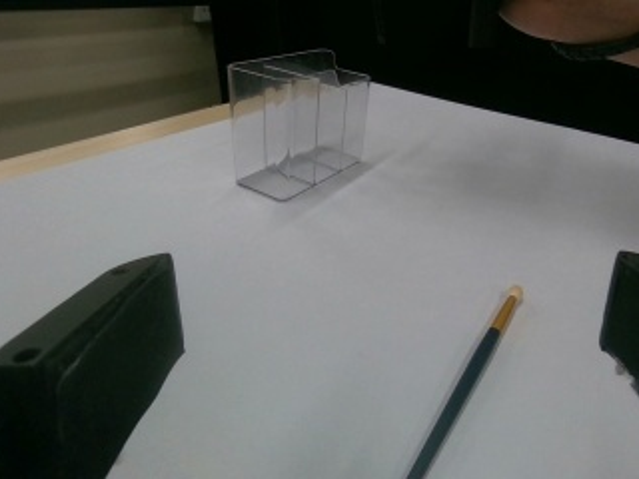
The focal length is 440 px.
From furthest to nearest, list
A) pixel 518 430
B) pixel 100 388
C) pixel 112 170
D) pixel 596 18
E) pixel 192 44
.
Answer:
pixel 192 44 → pixel 112 170 → pixel 596 18 → pixel 518 430 → pixel 100 388

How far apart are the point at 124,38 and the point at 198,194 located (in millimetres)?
1447

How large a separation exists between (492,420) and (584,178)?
1.144ft

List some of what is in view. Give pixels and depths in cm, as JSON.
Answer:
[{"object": "pencil", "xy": [468, 384], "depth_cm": 21.2}, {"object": "box", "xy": [298, 122], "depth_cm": 34.4}]

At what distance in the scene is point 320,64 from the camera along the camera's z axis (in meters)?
0.422

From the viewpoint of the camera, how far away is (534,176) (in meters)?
0.439

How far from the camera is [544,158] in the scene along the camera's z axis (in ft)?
1.585

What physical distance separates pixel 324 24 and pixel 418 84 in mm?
339

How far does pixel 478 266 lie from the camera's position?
0.998ft

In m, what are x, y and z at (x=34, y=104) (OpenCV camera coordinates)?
(-0.884, -0.421, 1.402)

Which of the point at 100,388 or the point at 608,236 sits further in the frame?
the point at 608,236

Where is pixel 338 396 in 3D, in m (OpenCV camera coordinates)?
(0.009, 0.076, 0.210)

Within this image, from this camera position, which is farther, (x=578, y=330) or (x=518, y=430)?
(x=578, y=330)

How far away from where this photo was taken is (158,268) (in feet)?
0.275

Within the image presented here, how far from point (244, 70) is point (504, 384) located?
0.922ft

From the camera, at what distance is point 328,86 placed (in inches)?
14.05

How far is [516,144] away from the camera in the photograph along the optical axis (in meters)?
0.516

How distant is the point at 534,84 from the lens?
83.1 cm
